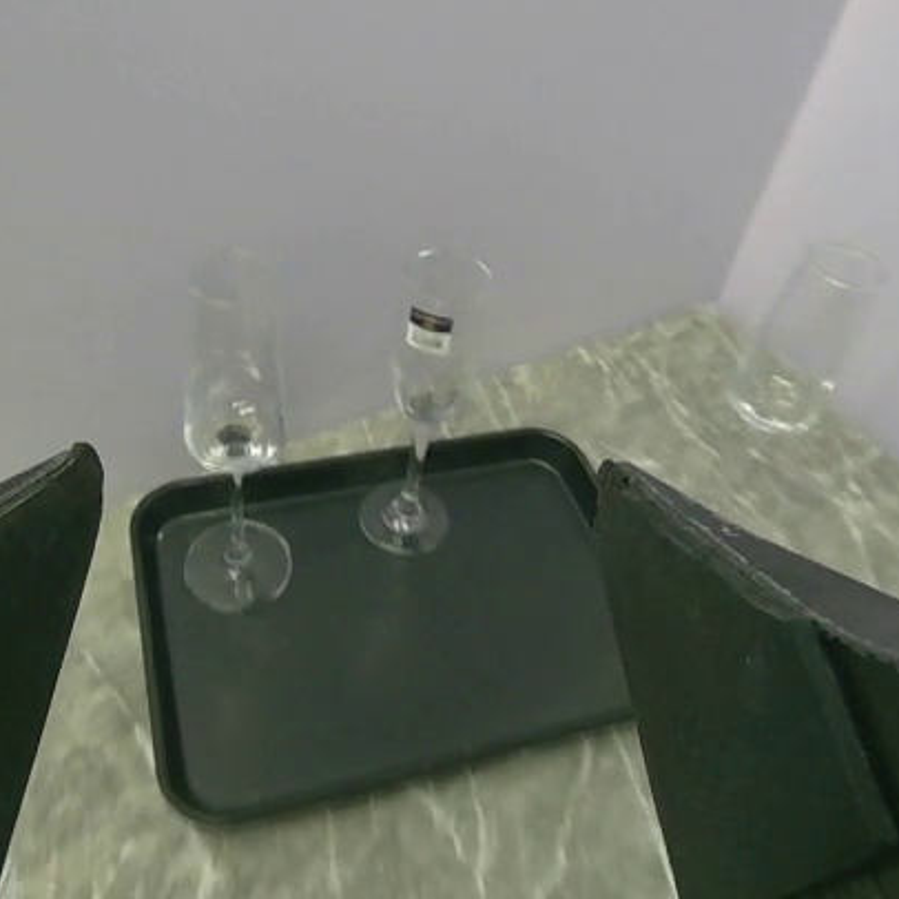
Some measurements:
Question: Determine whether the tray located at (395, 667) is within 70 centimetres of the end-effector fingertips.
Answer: Yep.

